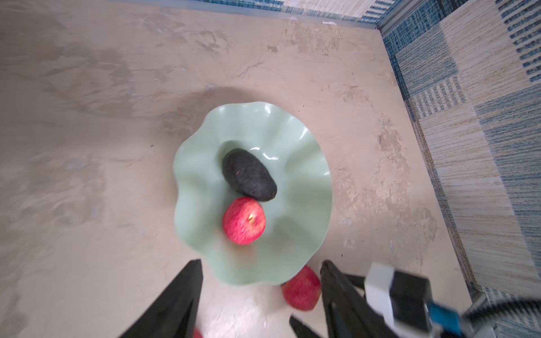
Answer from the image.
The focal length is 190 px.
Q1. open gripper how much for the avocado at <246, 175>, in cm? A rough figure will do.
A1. Approx. 5 cm.

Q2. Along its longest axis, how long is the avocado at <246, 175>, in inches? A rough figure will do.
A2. Approx. 3 in.

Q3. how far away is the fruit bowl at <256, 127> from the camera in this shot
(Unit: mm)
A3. Approx. 293 mm.

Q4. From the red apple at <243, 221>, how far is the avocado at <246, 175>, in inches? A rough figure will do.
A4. Approx. 2 in.

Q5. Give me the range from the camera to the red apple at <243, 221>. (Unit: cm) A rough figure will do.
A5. Approx. 24 cm.

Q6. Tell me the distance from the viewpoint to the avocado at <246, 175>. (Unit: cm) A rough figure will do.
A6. Approx. 26 cm.

